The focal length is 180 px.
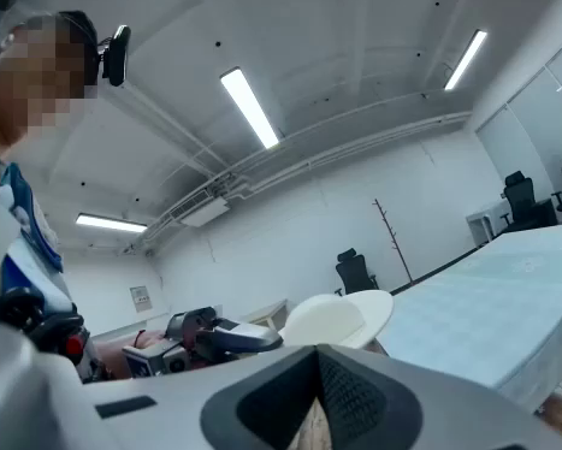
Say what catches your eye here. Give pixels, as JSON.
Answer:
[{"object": "plate", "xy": [338, 318]}, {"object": "pale blue cloth", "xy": [503, 300]}]

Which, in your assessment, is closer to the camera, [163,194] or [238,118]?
[238,118]

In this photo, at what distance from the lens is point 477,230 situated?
96.39 inches

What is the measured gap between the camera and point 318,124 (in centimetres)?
259.3

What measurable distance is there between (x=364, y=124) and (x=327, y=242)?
8.504 feet

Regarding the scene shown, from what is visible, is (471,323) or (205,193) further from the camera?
(205,193)

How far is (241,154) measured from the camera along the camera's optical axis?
11.492 ft

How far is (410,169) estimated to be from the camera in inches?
121.69

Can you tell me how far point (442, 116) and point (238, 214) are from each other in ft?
15.179

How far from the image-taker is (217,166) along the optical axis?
3.510m

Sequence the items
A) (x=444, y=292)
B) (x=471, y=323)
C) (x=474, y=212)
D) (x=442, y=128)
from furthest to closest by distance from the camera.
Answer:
(x=442, y=128)
(x=474, y=212)
(x=444, y=292)
(x=471, y=323)

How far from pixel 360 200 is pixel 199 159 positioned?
2.991m

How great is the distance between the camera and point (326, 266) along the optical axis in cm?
316.5

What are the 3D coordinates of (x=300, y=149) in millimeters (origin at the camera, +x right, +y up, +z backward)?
(344, 1488, -3527)

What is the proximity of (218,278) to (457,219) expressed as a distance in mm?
5158

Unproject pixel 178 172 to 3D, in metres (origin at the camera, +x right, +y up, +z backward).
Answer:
(-1.850, 0.972, -3.191)

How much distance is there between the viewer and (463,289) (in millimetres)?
492

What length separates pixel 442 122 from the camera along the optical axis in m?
2.664
